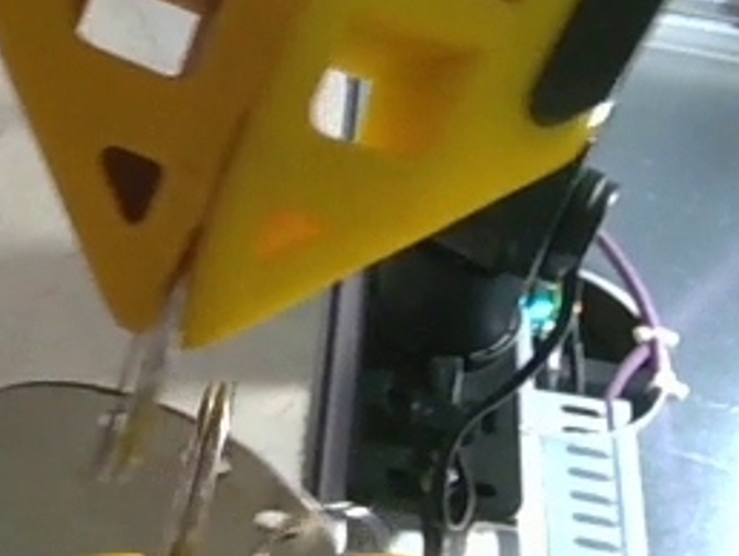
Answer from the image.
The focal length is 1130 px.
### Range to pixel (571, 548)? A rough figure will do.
467 mm.

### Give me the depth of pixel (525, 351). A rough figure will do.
The depth is 518 mm.

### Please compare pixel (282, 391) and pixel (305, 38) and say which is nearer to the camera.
Pixel (305, 38) is closer.

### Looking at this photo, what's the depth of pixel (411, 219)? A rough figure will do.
Close to 88 mm.

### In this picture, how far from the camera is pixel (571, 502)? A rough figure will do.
Somewhere near 481 mm.

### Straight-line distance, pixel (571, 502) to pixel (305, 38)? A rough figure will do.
~424 mm

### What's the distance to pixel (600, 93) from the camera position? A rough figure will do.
It's 84 mm away.

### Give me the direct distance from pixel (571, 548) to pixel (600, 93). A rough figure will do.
They're about 406 mm apart.

